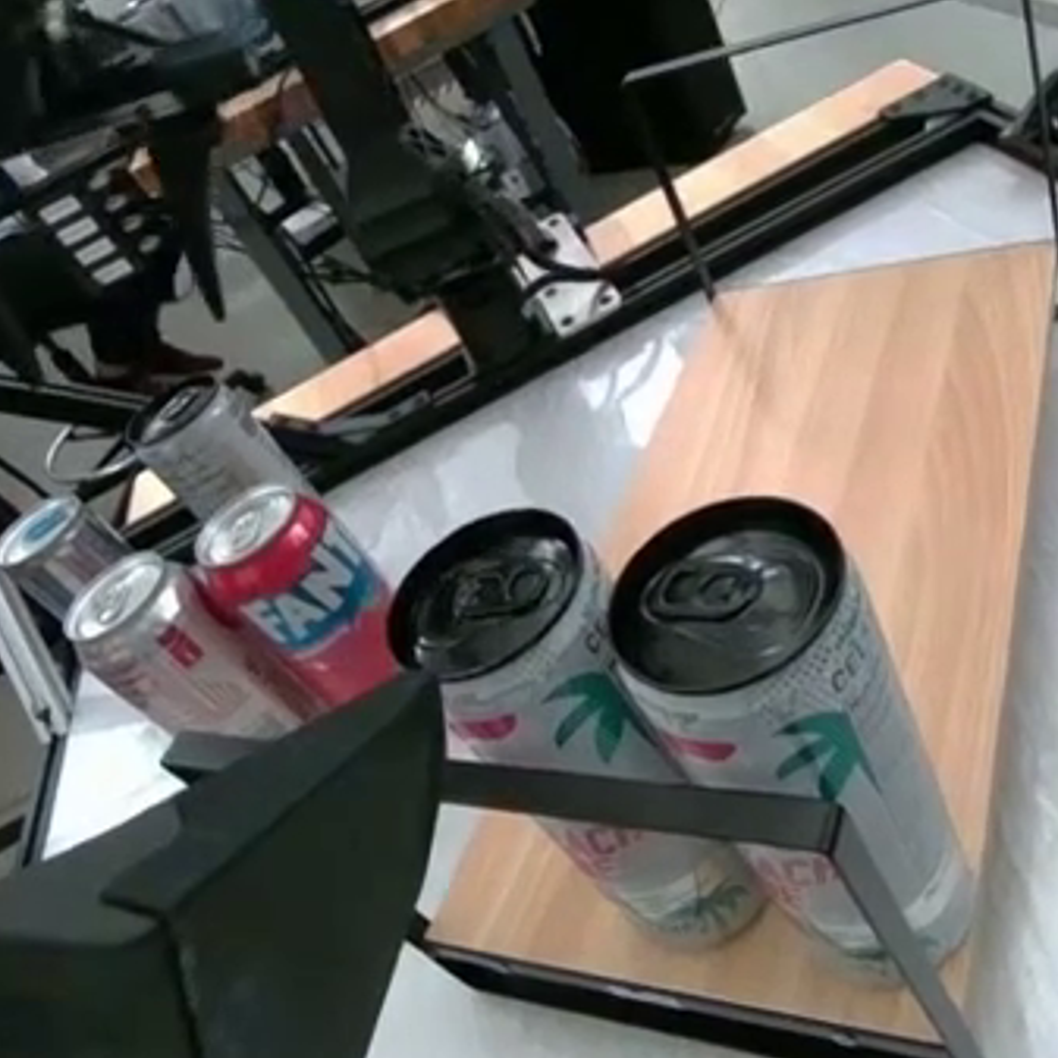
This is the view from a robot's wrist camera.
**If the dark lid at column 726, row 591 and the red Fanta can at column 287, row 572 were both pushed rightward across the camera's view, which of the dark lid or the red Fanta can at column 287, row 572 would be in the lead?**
The dark lid

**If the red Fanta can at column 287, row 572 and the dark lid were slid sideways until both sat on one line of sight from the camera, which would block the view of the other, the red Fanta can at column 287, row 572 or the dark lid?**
The dark lid

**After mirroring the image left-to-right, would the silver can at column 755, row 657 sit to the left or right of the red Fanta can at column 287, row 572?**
Left

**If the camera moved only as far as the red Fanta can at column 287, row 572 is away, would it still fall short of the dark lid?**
No

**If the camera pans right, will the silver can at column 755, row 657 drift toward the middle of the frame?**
Yes

